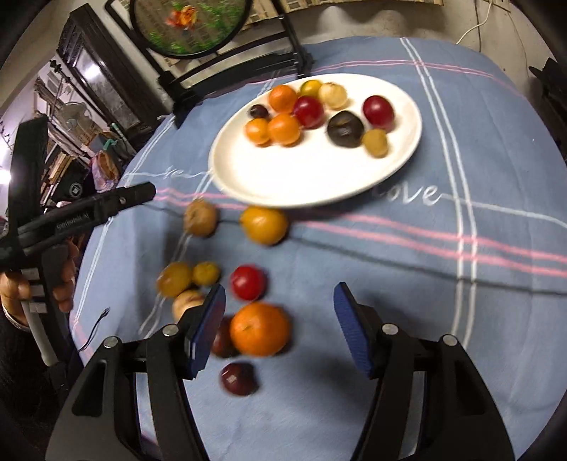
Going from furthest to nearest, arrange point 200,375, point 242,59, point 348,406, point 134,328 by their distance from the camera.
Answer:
point 242,59 → point 134,328 → point 200,375 → point 348,406

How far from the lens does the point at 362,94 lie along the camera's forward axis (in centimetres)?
24.1

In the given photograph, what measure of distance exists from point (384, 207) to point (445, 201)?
0.060 metres

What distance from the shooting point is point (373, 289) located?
0.153m

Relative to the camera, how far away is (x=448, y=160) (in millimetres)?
163

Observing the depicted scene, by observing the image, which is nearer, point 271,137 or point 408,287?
point 408,287

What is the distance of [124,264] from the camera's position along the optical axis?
0.299 metres

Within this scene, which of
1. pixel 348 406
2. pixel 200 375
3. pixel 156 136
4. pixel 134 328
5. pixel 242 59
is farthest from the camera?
pixel 242 59

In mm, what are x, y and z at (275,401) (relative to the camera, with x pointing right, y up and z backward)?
(-4, -139, -139)

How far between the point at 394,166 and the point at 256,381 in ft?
0.693

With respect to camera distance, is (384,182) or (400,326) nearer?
(400,326)

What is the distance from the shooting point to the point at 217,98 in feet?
1.453

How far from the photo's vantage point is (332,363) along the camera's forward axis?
139 mm

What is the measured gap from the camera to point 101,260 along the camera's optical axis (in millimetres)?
348

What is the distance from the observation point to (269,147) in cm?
26.6

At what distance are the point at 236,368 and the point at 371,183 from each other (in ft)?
0.588

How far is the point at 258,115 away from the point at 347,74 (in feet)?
0.491

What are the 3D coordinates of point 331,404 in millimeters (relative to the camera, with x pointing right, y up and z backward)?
(38, -131, -124)

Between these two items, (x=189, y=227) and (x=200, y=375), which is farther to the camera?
(x=189, y=227)

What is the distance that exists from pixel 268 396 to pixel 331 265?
126mm

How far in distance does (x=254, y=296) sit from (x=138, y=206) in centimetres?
32.4

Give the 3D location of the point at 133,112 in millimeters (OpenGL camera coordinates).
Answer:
(-1092, 880, -1158)

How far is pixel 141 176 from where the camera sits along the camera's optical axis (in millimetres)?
413
